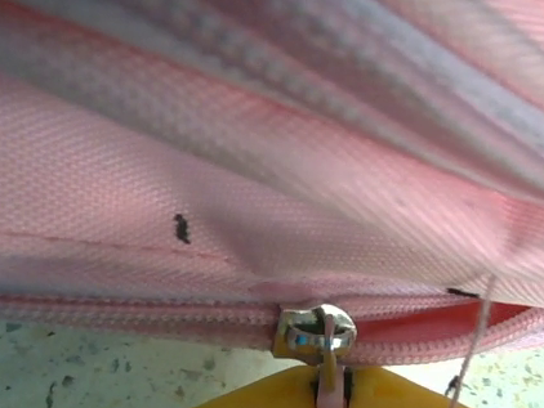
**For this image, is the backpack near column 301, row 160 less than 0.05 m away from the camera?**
No

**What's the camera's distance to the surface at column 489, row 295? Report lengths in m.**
0.089

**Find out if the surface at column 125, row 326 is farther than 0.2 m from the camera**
No

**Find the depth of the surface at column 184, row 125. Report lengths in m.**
0.075

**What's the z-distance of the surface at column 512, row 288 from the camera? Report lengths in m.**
0.087

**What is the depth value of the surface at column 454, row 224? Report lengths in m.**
0.079

